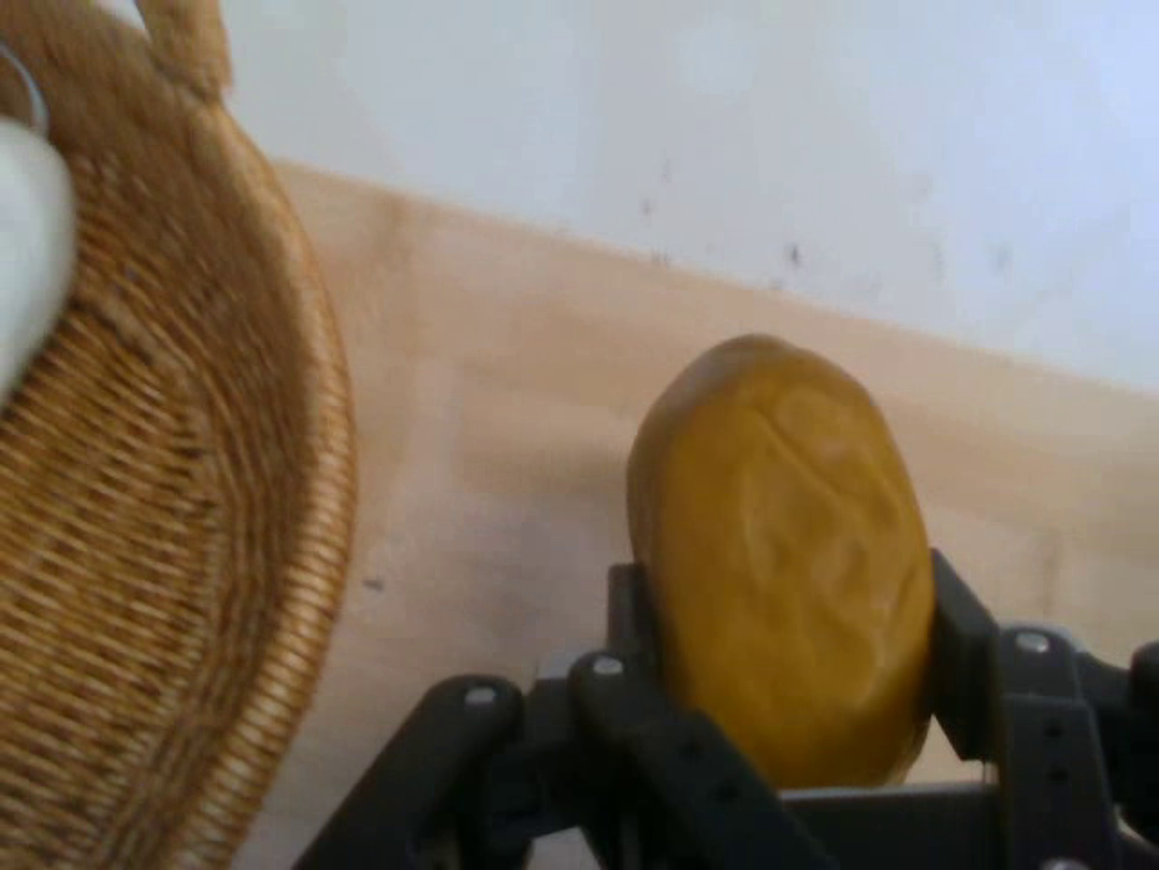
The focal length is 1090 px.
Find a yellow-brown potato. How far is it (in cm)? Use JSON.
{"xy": [779, 533], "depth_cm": 16.1}
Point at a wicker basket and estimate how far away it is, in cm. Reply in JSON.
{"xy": [178, 499], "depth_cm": 27.4}
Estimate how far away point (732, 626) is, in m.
0.156
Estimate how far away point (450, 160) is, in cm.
31.6
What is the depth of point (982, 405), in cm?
29.6
